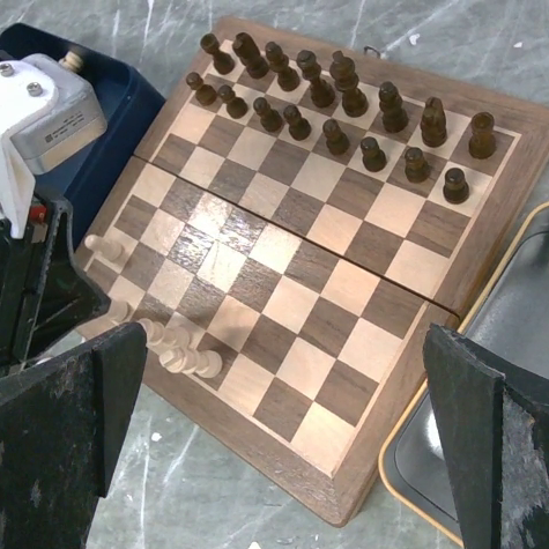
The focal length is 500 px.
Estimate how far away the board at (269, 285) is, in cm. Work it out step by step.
True span ≈ 28.5 cm
Endpoints: (195, 421), (391, 64)
Span in the image = √((391 − 195)² + (421 − 64)²) = 407 px
Depth = focal length × true span ÷ span in the image = 500 × 28.5 ÷ 407 = 35.0 cm
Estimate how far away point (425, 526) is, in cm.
29.7
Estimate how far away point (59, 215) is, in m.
0.241
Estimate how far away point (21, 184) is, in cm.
21.0
